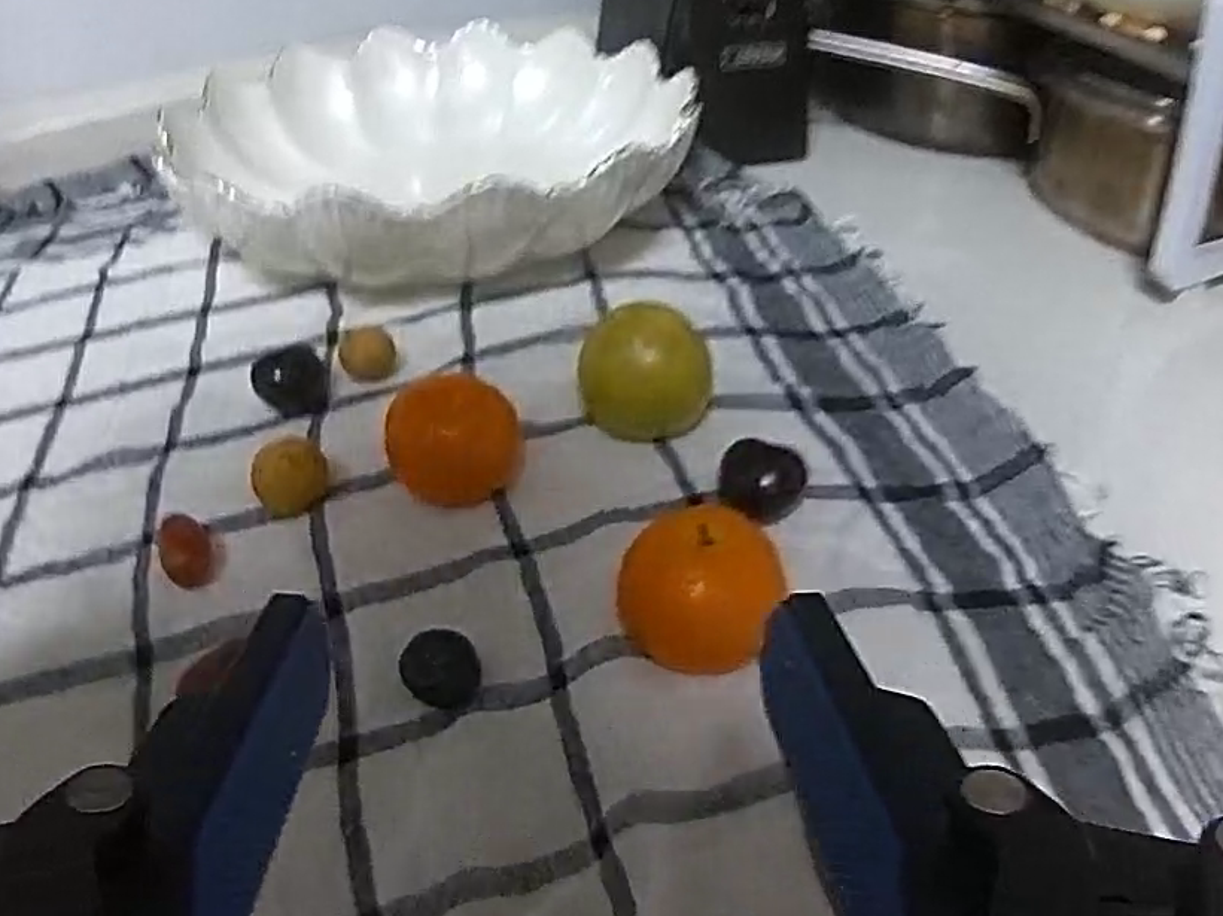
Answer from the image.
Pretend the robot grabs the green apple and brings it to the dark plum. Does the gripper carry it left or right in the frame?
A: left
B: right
A
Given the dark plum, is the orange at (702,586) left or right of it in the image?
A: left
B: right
B
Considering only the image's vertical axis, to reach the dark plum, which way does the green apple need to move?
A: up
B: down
B
